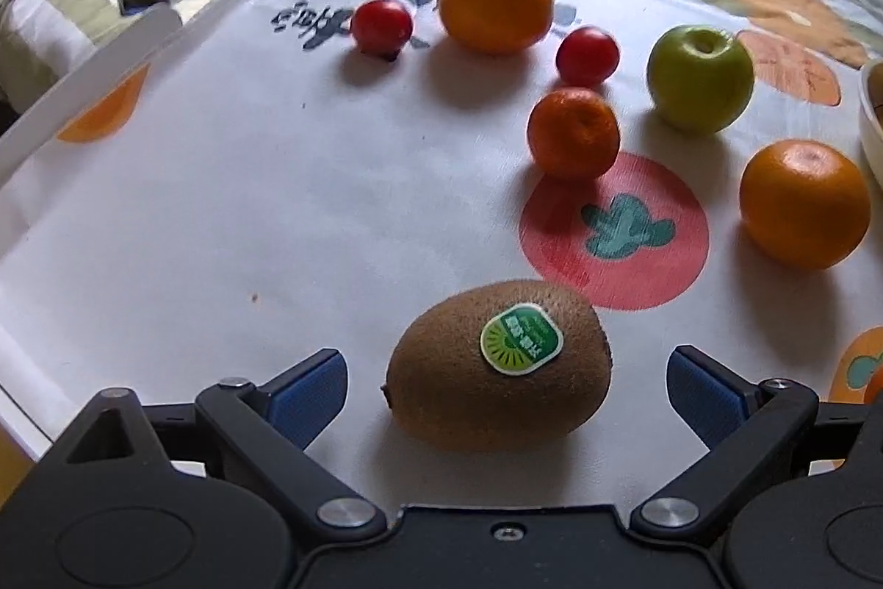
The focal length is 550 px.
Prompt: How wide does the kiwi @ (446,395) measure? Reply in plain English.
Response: Best guess: 5.9 cm.

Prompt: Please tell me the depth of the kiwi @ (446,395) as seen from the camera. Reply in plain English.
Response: Depth: 12.8 cm.

